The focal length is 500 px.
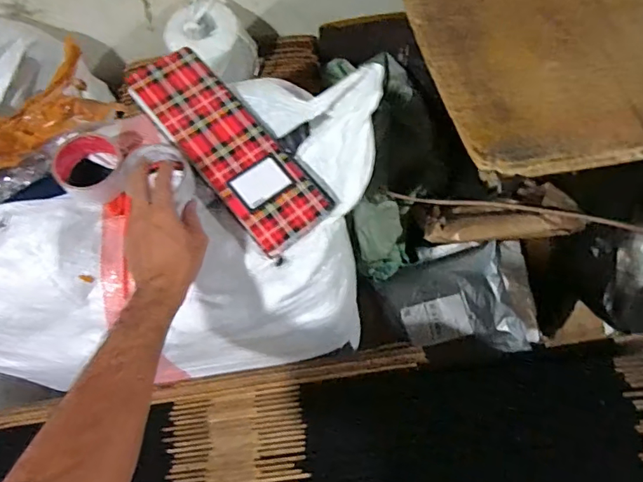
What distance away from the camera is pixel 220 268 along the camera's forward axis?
629 millimetres

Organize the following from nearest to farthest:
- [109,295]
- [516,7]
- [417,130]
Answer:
[109,295]
[516,7]
[417,130]

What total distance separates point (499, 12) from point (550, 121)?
0.21 metres

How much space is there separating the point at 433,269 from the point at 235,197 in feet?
2.42

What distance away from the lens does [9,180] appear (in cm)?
63.0

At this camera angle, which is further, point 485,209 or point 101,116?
point 485,209

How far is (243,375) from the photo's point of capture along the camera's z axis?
806mm

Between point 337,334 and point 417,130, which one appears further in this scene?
point 417,130

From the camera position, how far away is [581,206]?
1.17 m

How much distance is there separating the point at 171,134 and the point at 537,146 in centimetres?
49.6

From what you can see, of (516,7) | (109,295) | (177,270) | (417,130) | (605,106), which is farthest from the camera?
(417,130)

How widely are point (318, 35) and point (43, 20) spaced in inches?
23.68

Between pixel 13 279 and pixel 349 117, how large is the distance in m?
0.47

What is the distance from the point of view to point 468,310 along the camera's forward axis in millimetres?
1196

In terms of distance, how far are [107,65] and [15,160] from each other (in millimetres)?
571

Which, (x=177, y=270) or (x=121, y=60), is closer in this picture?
(x=177, y=270)

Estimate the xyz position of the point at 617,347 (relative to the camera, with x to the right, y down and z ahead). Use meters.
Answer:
(0.474, 0.170, 0.824)

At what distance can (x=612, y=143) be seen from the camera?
2.260 feet

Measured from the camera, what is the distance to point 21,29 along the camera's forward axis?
0.88 meters

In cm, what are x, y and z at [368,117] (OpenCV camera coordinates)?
(5.8, -15.8, 62.6)

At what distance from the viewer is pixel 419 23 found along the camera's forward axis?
2.589 feet

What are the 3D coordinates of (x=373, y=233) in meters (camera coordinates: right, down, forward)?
(0.118, -0.020, 1.144)

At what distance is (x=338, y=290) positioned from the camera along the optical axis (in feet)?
2.30
